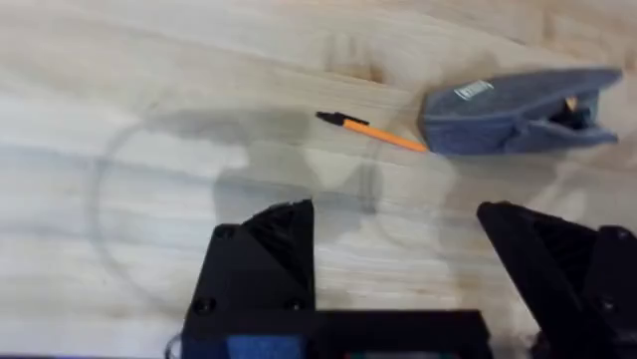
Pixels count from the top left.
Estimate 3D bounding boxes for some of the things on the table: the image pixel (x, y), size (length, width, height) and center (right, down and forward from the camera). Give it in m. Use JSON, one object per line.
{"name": "gray fabric pouch", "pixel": [548, 110], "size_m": [0.238, 0.087, 0.095], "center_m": [0.241, -0.078, 0.433]}

